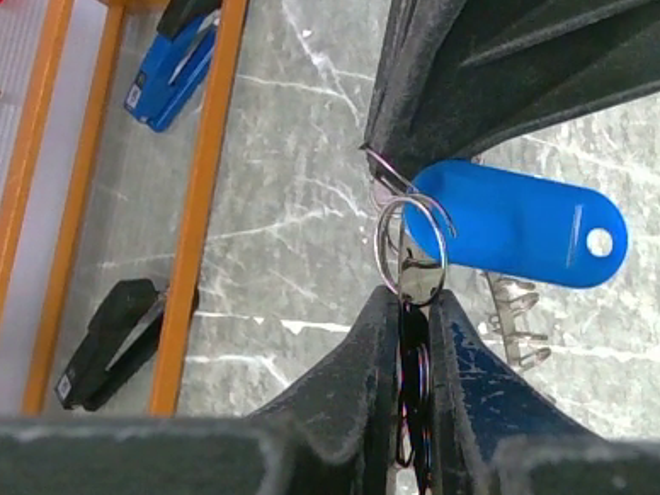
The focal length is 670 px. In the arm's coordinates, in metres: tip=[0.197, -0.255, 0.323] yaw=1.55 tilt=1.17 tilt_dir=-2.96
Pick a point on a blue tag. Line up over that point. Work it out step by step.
Blue tag: at (524, 227)
Spot straight below the gripper: (649, 360)
Error right in the picture: about 0.026 m (measured parallel to the ground, though from here the point appears left of the landing spot)
Error up in the picture: about 0.014 m
Picture right, in the arm's axes = (cos(yaw), sin(yaw)) = (cos(1.55), sin(1.55)) = (0.021, 1.000)
Picture up, in the arm's axes = (-sin(yaw), cos(yaw)) = (-1.000, 0.021)
Move = error right * picture right + error up * picture up = 0.026 * (0.021, 1.000) + 0.014 * (-1.000, 0.021) = (-0.013, 0.026) m
Target = tip + move = (0.197, -0.255) + (-0.013, 0.026) = (0.184, -0.229) m
Length of the move = sqrt((-0.013)^2 + 0.026^2) = 0.029 m
Lined up already (within 0.02 m)? 0.029 >= 0.02, so no
